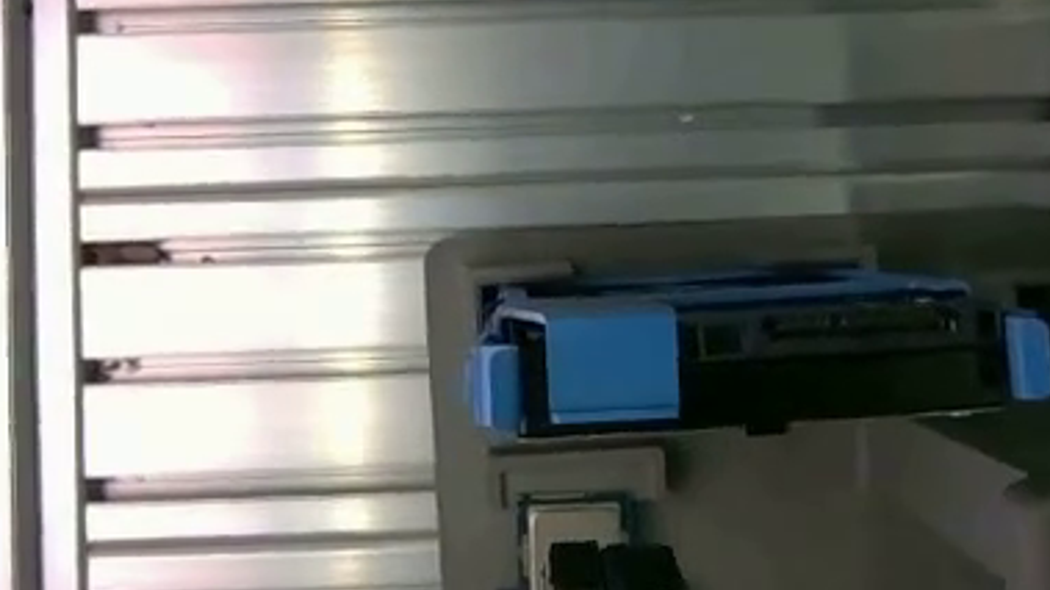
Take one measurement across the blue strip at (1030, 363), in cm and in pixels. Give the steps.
True size ≈ 1.7 cm
Edges: (1024, 312), (1035, 400)
Size in pixels = √((1035 - 1024)² + (400 - 312)²) = 89 px
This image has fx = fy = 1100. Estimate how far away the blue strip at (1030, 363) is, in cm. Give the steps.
Distance from the camera = focal length × true size / size in pixels = 1100 × 1.7 / 89 = 21.0 cm
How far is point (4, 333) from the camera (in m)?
0.372
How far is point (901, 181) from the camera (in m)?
0.383
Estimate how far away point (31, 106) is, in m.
0.381
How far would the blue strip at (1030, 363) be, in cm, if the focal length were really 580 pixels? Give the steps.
Distance from the camera = focal length × true size / size in pixels = 580 × 1.7 / 89 = 11.1 cm
